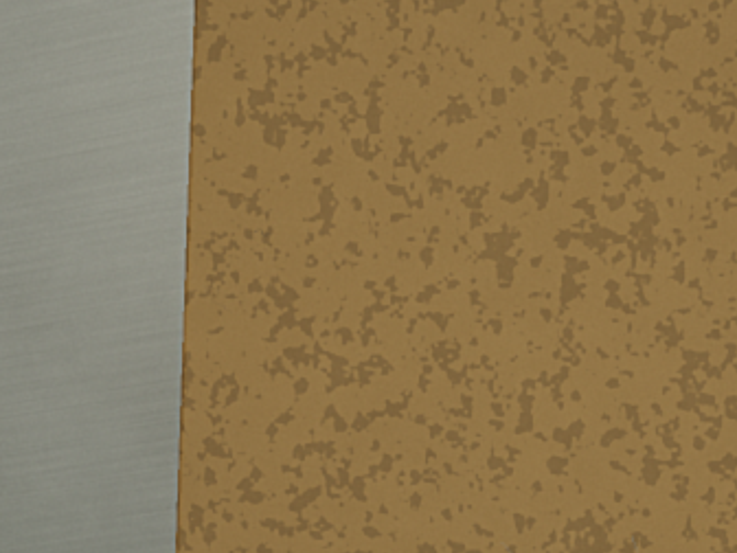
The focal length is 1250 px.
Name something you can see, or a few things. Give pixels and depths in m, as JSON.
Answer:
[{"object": "box", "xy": [670, 218], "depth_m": 0.186}]

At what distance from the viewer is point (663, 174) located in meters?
0.186

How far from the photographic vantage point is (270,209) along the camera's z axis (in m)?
0.199

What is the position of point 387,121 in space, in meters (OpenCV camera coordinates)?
(0.003, -0.024, 0.195)

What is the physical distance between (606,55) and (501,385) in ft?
0.171

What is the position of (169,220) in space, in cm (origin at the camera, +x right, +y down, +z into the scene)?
(-3.8, -1.1, 25.0)

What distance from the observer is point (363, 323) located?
0.643ft

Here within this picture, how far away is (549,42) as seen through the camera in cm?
18.9

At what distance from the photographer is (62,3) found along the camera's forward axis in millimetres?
254

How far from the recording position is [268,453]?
0.200 metres

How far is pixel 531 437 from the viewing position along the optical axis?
191mm

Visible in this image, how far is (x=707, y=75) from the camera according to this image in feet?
0.605
